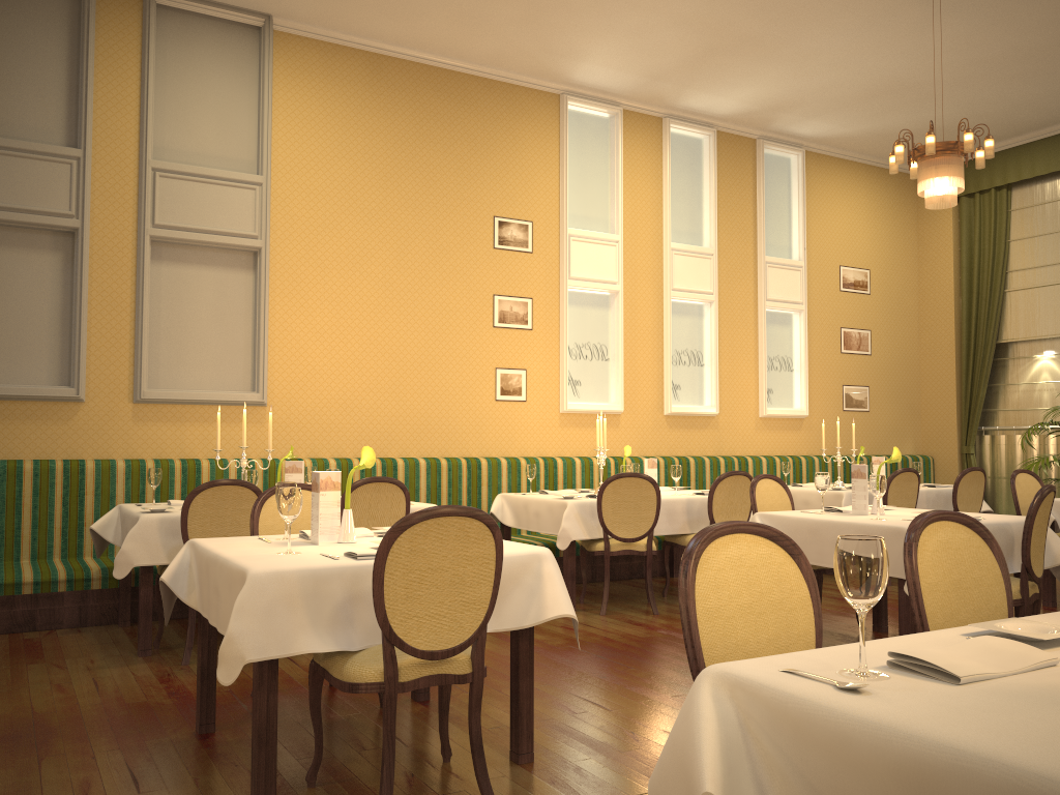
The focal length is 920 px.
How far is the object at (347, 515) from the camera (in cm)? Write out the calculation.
Opposite edges: (367, 446), (343, 543)
Physical size ≈ 38.7 cm
Apparent size = √((367 - 343)² + (543 - 446)²) = 100 px
Distance = focal length · physical size / apparent size = 920 · 38.7 / 100 = 356.0 cm
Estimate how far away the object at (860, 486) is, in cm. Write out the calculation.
Opposite edges: (860, 464), (860, 515)
Physical size ≈ 28.2 cm
Apparent size = 515 - 464 = 51 px
Distance = focal length · physical size / apparent size = 920 · 28.2 / 51 = 508.7 cm
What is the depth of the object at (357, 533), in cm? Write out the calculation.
Opposite edges: (299, 535), (374, 533)
Physical size ≈ 31.0 cm
Apparent size = √((374 - 299)² + (535 - 533)²) = 75 px
Distance = focal length · physical size / apparent size = 920 · 31.0 / 75 = 380.3 cm
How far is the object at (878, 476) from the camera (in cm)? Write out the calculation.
Opposite edges: (896, 445), (873, 514)
Physical size ≈ 39.8 cm
Apparent size = √((896 - 873)² + (514 - 445)²) = 73 px
Distance = focal length · physical size / apparent size = 920 · 39.8 / 73 = 501.6 cm
